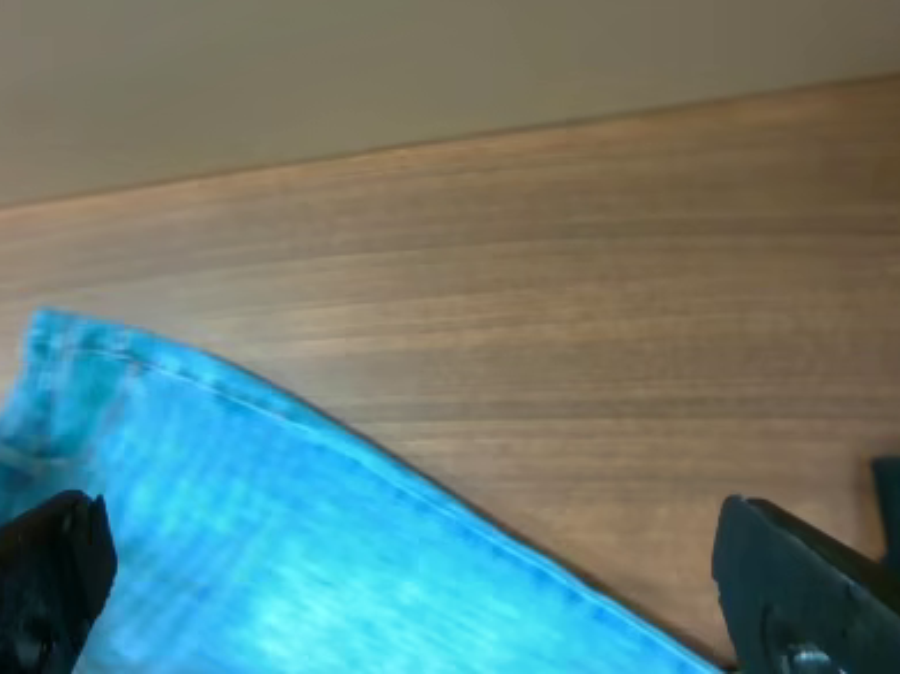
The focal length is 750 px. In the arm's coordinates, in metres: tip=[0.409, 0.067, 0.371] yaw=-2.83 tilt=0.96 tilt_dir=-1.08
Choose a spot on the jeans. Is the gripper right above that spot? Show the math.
Jeans: pixel (258, 514)
Where the gripper would land: (583, 638)
Gap right in the picture: about -0.208 m
Gap up in the picture: about 0.076 m
Picture right, in the arm's axes = (cos(yaw), sin(yaw)) = (cos(-2.83), sin(-2.83)) = (-0.952, -0.307)
Picture up, in the arm's axes = (-sin(yaw), cos(yaw)) = (0.307, -0.952)
Move = gap right * picture right + gap up * picture up = -0.208 * (-0.952, -0.307) + 0.076 * (0.307, -0.952) = (0.221, -0.008) m
Goal = tip + move = (0.409, 0.067) + (0.221, -0.008) = (0.630, 0.059) m
Length of the move = sqrt(0.221^2 + (-0.008)^2) = 0.221 m
Lined up (within 0.02 m)? 0.221 >= 0.02, so no
